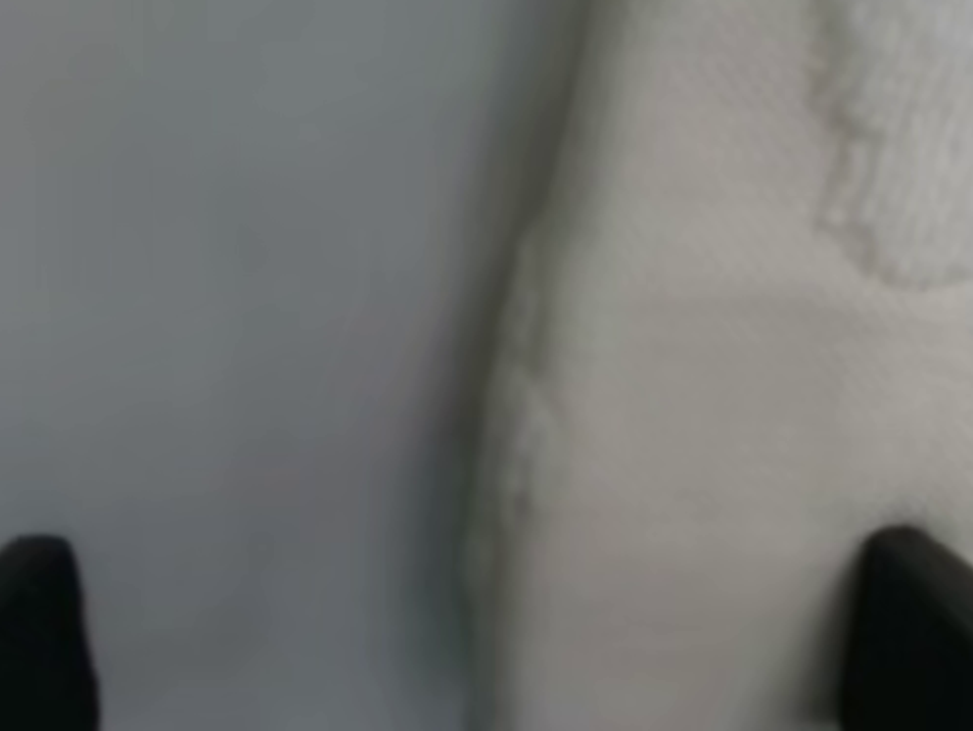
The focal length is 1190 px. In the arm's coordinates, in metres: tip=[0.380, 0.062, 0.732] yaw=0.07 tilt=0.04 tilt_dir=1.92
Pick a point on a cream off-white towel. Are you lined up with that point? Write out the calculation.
Cream off-white towel: pixel (780, 338)
Going straight down, the gripper lands at: (454, 559)
Gap right in the image: about 0.029 m
Gap up in the image: about 0.026 m
Image right, in the arm's axes = (cos(yaw), sin(yaw)) = (cos(0.07), sin(0.07)) = (0.998, 0.070)
Image up, in the arm's axes = (-sin(yaw), cos(yaw)) = (-0.070, 0.998)
Move = gap right * image right + gap up * image up = 0.029 * (0.998, 0.070) + 0.026 * (-0.070, 0.998) = (0.027, 0.028) m
Target = tip + move = (0.380, 0.062) + (0.027, 0.028) = (0.407, 0.090) m
Length of the move = sqrt(0.027^2 + 0.028^2) = 0.039 m
Lined up (within 0.02 m)? 0.039 >= 0.02, so no
